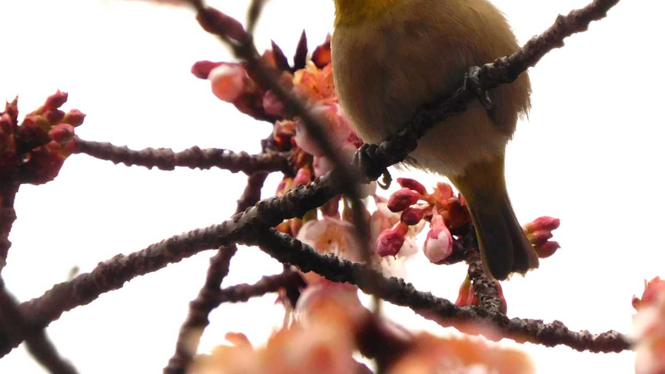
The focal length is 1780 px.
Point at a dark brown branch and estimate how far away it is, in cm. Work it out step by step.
Pixel: (431, 301)
Edge pixels: (246, 241), (626, 349)
Size in pixels = sqrt((626 - 246)**2 + (349 - 241)**2) = 395 px
Physical size ~ 12.9 cm
Depth = focal length * physical size / size in pixels = 1780 * 12.9 / 395 = 58.1 cm
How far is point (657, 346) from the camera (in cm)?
37.5
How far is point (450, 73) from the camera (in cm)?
74.0
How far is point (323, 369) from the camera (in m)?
0.36
